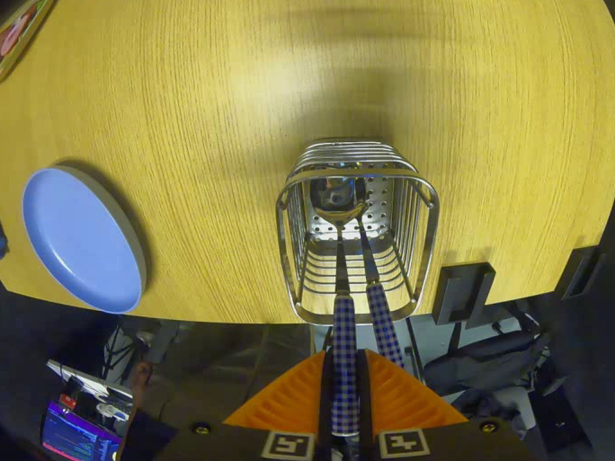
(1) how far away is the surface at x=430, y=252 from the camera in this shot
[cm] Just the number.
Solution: 15.3
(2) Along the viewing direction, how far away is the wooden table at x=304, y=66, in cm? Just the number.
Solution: 18.6
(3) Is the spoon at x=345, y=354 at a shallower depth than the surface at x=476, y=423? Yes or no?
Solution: No
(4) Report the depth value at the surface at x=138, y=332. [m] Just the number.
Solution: 1.309
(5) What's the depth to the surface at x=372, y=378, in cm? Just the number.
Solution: 10.3
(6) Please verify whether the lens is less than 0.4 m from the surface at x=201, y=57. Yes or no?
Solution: Yes
